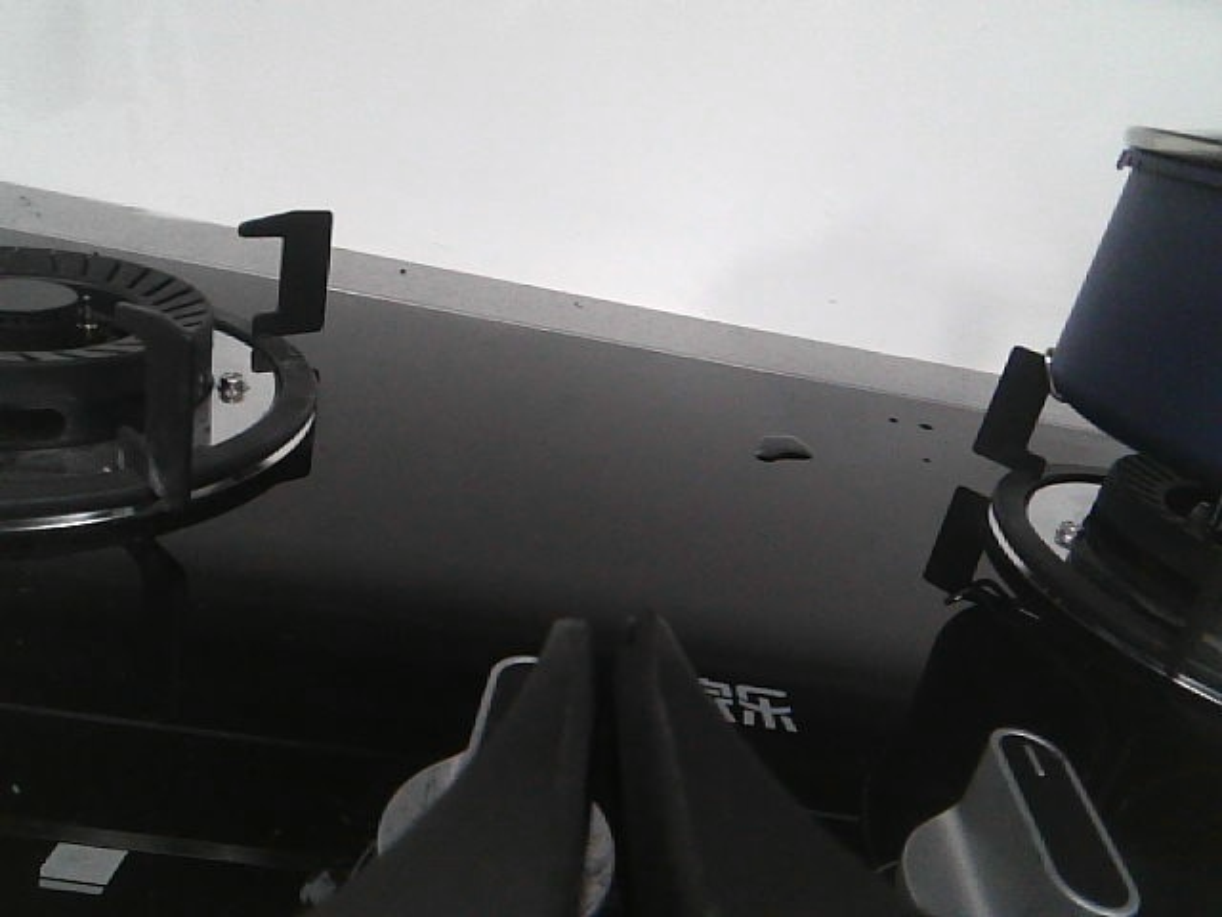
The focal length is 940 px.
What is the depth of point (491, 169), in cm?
53.5
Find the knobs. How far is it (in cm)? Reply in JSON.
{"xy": [1020, 839], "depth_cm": 16.0}
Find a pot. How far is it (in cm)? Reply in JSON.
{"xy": [1152, 289], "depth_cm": 30.7}
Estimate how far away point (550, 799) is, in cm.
7.4
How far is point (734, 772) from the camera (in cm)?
7.9
